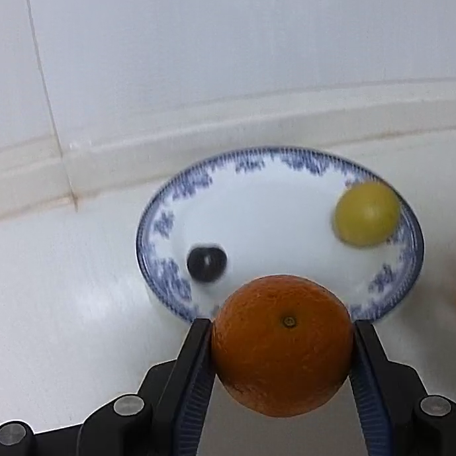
Would you mind estimating how wide the orange at pixel (280, 333) is? Reply in plain English.
Answer:
The estimated width of the orange at pixel (280, 333) is 3.7 centimeters.
Is the blue-patterned white plate at pixel (261, 205) or the orange at pixel (280, 333) the nearer one? Reply in plain English.
Answer:
Between the blue-patterned white plate at pixel (261, 205) and the orange at pixel (280, 333), the one more in the foreground is the orange.
What distance separates the dark round fruit at pixel (206, 262) from the camera? Reply in plain English.
Answer:
From the viewpoint of this photo, the dark round fruit at pixel (206, 262) is 26.8 centimeters away.
